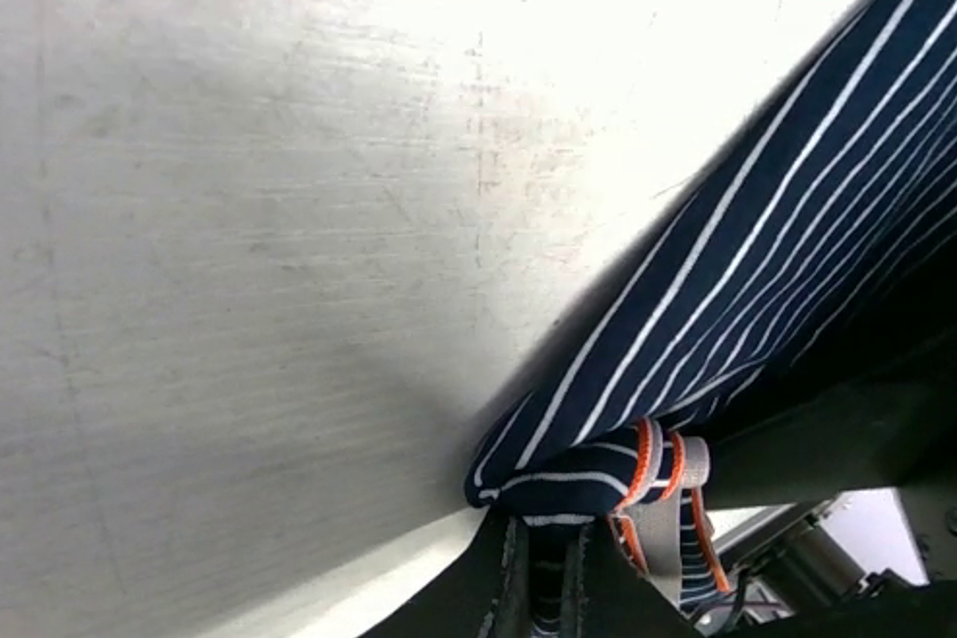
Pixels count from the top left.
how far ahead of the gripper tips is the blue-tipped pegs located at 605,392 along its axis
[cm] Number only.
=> Can't see any blue-tipped pegs
Are the gripper fingertips closer than 5.6 centimetres to the underwear located at 845,231?
=> No
